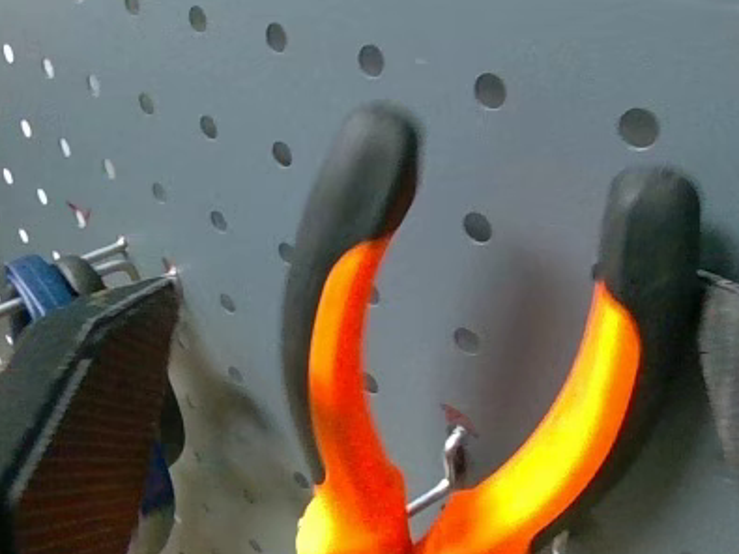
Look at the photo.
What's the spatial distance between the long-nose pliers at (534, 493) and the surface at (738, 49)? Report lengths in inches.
From the long-nose pliers at (534, 493) to the surface at (738, 49) it is 2.7 inches.
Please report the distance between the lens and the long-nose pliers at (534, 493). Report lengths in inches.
From where the picture was taken, the long-nose pliers at (534, 493) is about 4.4 inches away.
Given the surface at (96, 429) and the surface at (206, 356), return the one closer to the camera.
Between the surface at (96, 429) and the surface at (206, 356), the one closer to the camera is the surface at (96, 429).
